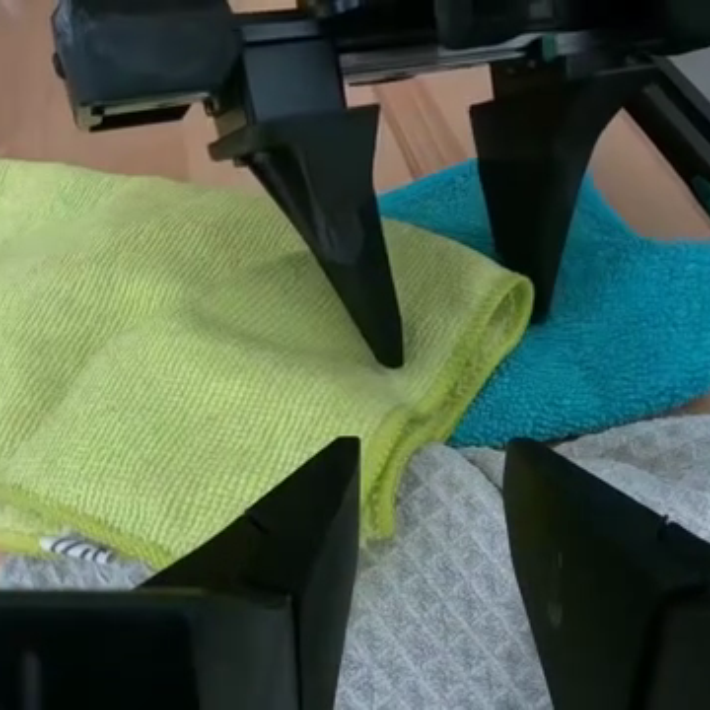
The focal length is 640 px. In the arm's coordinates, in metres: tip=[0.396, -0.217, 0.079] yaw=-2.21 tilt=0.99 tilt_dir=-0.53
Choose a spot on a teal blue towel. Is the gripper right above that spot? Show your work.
Teal blue towel: at (632, 314)
Where the gripper would land: (453, 546)
Error right in the picture ~ 0.057 m
Error up in the picture ~ 0.075 m
Picture right, in the arm's axes = (cos(yaw), sin(yaw)) = (cos(-2.21), sin(-2.21)) = (-0.597, -0.803)
Picture up, in the arm's axes = (-sin(yaw), cos(yaw)) = (0.803, -0.597)
Move = error right * picture right + error up * picture up = 0.057 * (-0.597, -0.803) + 0.075 * (0.803, -0.597) = (0.026, -0.091) m
New position = tip + move = (0.396, -0.217) + (0.026, -0.091) = (0.422, -0.308) m
Length of the move = sqrt(0.026**2 + (-0.091)**2) = 0.095 m
Lined up (within 0.02 m)? 0.095 >= 0.02, so no
